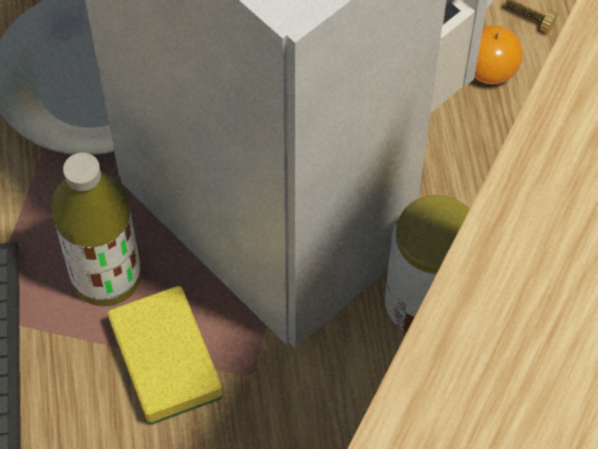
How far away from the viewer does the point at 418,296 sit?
4.525 feet

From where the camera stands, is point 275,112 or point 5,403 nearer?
point 275,112

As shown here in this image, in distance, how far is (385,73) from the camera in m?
1.167

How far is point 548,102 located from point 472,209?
83 mm

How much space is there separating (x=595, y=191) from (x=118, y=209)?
23.82 inches

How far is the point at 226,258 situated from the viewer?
142.7 centimetres

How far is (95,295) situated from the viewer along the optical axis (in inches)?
57.10

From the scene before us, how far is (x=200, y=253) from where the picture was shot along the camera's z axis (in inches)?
58.33

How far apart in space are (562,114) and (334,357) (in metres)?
0.623

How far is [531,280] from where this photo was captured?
0.812 meters

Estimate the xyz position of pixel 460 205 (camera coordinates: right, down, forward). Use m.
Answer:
(0.141, -0.017, 1.361)

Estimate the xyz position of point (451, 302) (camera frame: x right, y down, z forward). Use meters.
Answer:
(0.079, 0.040, 0.806)

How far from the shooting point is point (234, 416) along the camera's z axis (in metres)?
1.418

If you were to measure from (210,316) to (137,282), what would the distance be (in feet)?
0.253

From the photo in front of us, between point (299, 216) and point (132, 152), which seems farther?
point (132, 152)

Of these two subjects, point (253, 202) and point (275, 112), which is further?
point (253, 202)

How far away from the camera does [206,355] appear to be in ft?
4.645
